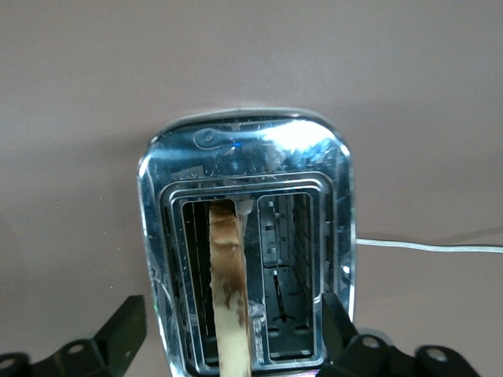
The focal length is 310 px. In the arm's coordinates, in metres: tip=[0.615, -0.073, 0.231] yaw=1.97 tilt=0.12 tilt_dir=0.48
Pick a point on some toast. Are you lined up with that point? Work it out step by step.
Toast: at (226, 268)
Where the gripper would land: (233, 300)
Gap right in the image: about -0.004 m
Gap up in the image: about 0.013 m
Image right, in the arm's axes = (cos(yaw), sin(yaw)) = (cos(1.97), sin(1.97)) = (-0.389, 0.921)
Image up, in the arm's axes = (-sin(yaw), cos(yaw)) = (-0.921, -0.389)
Move = gap right * image right + gap up * image up = -0.004 * (-0.389, 0.921) + 0.013 * (-0.921, -0.389) = (-0.010, -0.009) m
Goal = tip + move = (0.615, -0.073) + (-0.010, -0.009) = (0.605, -0.082) m
Distance to move = sqrt((-0.010)^2 + (-0.009)^2) = 0.013 m
Lined up (within 0.02 m)? 0.013 < 0.02, so yes
